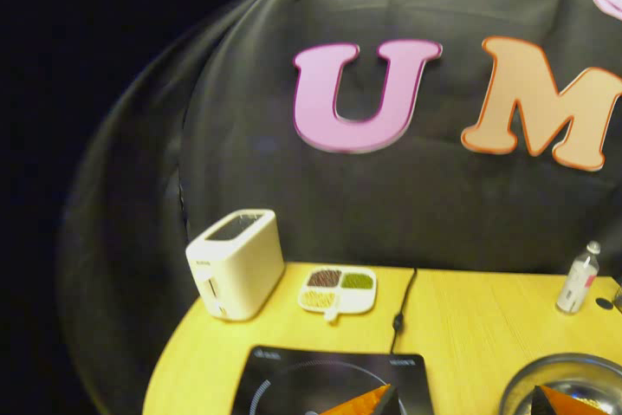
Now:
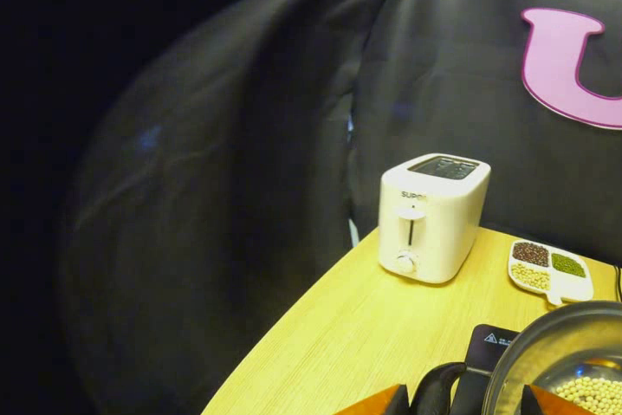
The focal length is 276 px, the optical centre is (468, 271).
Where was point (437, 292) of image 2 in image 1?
[247, 326]
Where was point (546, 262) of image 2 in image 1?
[335, 284]
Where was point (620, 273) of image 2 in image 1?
[417, 275]
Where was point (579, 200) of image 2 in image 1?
[359, 220]
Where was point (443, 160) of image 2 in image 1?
[237, 219]
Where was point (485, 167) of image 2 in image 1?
[268, 216]
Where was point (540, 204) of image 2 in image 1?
[330, 232]
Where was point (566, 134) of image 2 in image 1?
[332, 166]
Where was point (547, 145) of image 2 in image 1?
[319, 180]
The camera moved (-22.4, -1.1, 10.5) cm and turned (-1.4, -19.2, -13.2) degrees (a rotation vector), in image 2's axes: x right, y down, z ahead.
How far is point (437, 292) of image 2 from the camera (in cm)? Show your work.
Same point in image 1: (247, 326)
Lens distortion: too large to triangulate
Depth by eye ≈ 37.7 cm
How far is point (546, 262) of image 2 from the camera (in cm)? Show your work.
Same point in image 1: (335, 284)
Lens distortion: too large to triangulate
Depth by eye ≈ 48.0 cm
